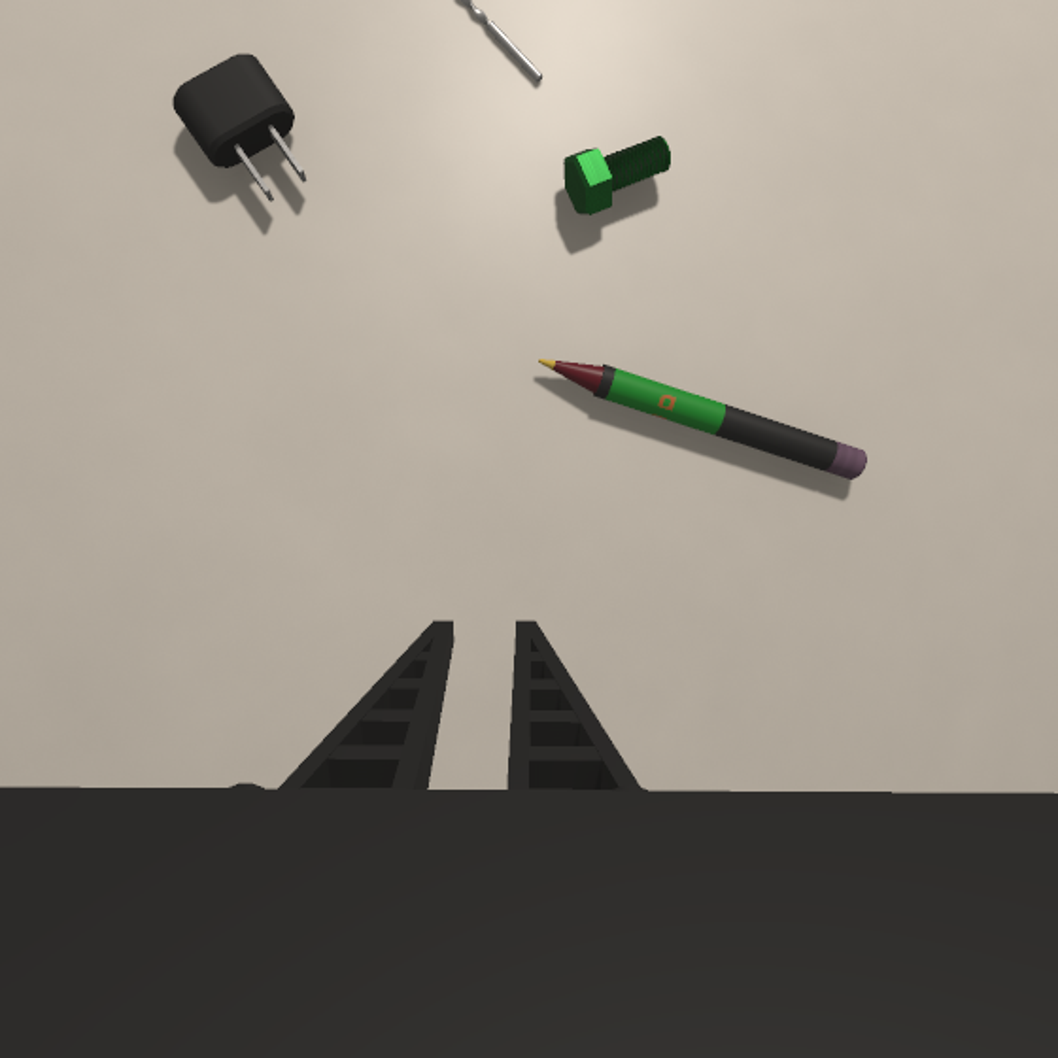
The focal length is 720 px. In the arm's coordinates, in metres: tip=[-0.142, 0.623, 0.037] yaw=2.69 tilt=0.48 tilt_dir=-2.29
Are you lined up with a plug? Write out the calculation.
Plug: pixel (237, 114)
Going straight down, the gripper lands at: (460, 601)
Error right in the picture ~ -0.072 m
Error up in the picture ~ 0.153 m
Picture right, in the arm's axes = (cos(yaw), sin(yaw)) = (cos(2.69), sin(2.69)) = (-0.900, 0.436)
Picture up, in the arm's axes = (-sin(yaw), cos(yaw)) = (-0.436, -0.900)
Move = error right * picture right + error up * picture up = -0.072 * (-0.900, 0.436) + 0.153 * (-0.436, -0.900) = (-0.002, -0.169) m
New position = tip + move = (-0.142, 0.623) + (-0.002, -0.169) = (-0.144, 0.454) m
Distance to move = sqrt((-0.002)**2 + (-0.169)**2) = 0.169 m
Lined up (within 0.02 m)? 0.169 >= 0.02, so no
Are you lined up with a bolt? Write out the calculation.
Bolt: pixel (611, 172)
Going straight down, the gripper lands at: (460, 601)
Error right in the picture ~ 0.049 m
Error up in the picture ~ 0.145 m
Picture right, in the arm's axes = (cos(yaw), sin(yaw)) = (cos(2.69), sin(2.69)) = (-0.900, 0.436)
Picture up, in the arm's axes = (-sin(yaw), cos(yaw)) = (-0.436, -0.900)
Move = error right * picture right + error up * picture up = 0.049 * (-0.900, 0.436) + 0.145 * (-0.436, -0.900) = (-0.107, -0.109) m
New position = tip + move = (-0.142, 0.623) + (-0.107, -0.109) = (-0.249, 0.514) m
Distance to move = sqrt((-0.107)**2 + (-0.109)**2) = 0.153 m
Lined up (within 0.02 m)? 0.153 >= 0.02, so no
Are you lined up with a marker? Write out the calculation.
Marker: pixel (715, 418)
Going straight down, the gripper lands at: (460, 601)
Error right in the picture ~ 0.085 m
Error up in the picture ~ 0.062 m
Picture right, in the arm's axes = (cos(yaw), sin(yaw)) = (cos(2.69), sin(2.69)) = (-0.900, 0.436)
Picture up, in the arm's axes = (-sin(yaw), cos(yaw)) = (-0.436, -0.900)
Move = error right * picture right + error up * picture up = 0.085 * (-0.900, 0.436) + 0.062 * (-0.436, -0.900) = (-0.104, -0.019) m
New position = tip + move = (-0.142, 0.623) + (-0.104, -0.019) = (-0.246, 0.604) m
Distance to move = sqrt((-0.104)**2 + (-0.019)**2) = 0.106 m
Lined up (within 0.02 m)? 0.106 >= 0.02, so no
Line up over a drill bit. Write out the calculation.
Drill bit: pixel (505, 42)
Going straight down, the gripper lands at: (460, 601)
Error right in the picture ~ 0.013 m
Error up in the picture ~ 0.195 m
Picture right, in the arm's axes = (cos(yaw), sin(yaw)) = (cos(2.69), sin(2.69)) = (-0.900, 0.436)
Picture up, in the arm's axes = (-sin(yaw), cos(yaw)) = (-0.436, -0.900)
Move = error right * picture right + error up * picture up = 0.013 * (-0.900, 0.436) + 0.195 * (-0.436, -0.900) = (-0.097, -0.170) m
New position = tip + move = (-0.142, 0.623) + (-0.097, -0.170) = (-0.239, 0.453) m
Distance to move = sqrt((-0.097)**2 + (-0.170)**2) = 0.196 m
Lined up before the move (within 0.02 m)? 0.196 >= 0.02, so no
